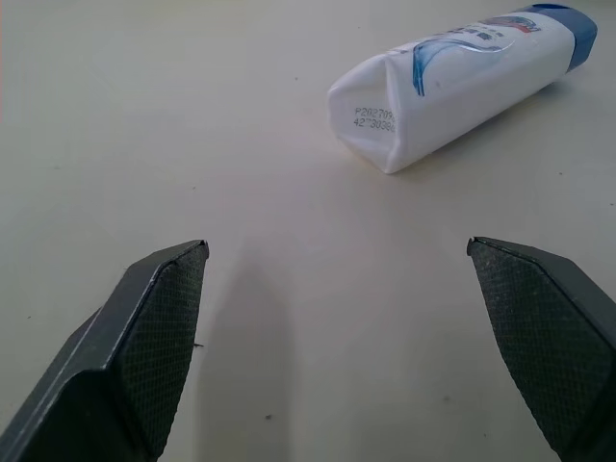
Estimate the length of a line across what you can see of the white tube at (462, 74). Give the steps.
True span ≈ 4.0 cm
Opposite edges: (439, 33), (488, 119)
Apparent span = √((488 - 439)² + (119 - 33)²) = 99 px
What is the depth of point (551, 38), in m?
0.163
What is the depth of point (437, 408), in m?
0.085
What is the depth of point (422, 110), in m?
0.134
